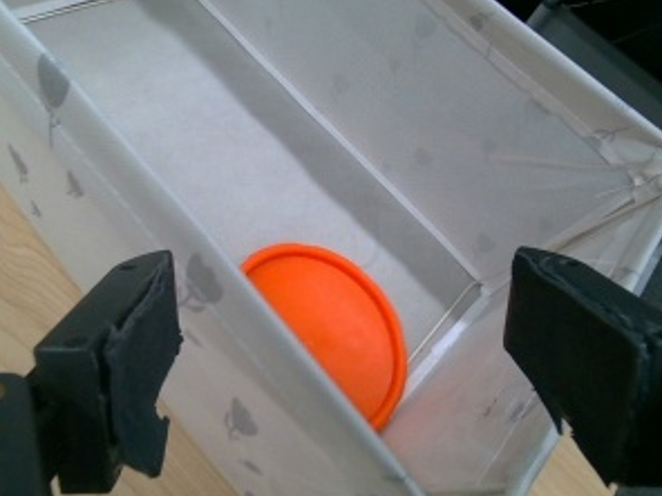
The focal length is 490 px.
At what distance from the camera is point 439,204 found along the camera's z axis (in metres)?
0.440

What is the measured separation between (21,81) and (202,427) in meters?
0.193

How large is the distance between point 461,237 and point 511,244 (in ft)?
0.146

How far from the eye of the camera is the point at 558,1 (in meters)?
1.407

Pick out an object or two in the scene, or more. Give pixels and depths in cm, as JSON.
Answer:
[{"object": "orange disc", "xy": [329, 329], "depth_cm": 36.2}]

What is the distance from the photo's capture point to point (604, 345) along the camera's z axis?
0.073 meters

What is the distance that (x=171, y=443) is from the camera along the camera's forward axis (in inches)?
11.85

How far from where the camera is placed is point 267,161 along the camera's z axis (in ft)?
1.408

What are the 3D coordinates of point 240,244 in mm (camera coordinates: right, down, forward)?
(-72, -3, 383)

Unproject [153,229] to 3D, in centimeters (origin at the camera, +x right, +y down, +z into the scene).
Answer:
(-6.4, -0.7, 17.3)

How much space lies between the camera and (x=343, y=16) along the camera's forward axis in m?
0.406

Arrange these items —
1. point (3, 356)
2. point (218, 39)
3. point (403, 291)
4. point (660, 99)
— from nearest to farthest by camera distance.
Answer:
point (3, 356) → point (403, 291) → point (218, 39) → point (660, 99)

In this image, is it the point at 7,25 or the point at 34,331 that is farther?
the point at 34,331

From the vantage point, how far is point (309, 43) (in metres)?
0.443

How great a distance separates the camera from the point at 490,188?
39.8 cm

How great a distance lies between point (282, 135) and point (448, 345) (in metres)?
0.236

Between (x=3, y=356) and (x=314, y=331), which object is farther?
(x=314, y=331)

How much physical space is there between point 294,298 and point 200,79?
0.234m
